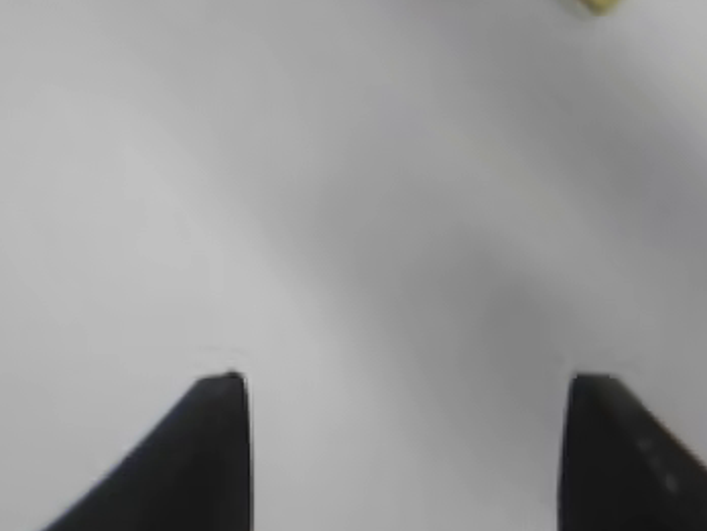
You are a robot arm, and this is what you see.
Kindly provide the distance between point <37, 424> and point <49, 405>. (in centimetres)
about 0.6 cm
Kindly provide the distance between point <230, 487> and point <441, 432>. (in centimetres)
about 18.4 cm
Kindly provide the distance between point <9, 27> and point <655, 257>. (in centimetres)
about 19.1 cm
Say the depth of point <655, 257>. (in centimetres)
about 27.7 cm
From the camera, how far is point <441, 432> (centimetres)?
about 28.6 cm
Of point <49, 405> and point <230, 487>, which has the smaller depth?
point <230, 487>
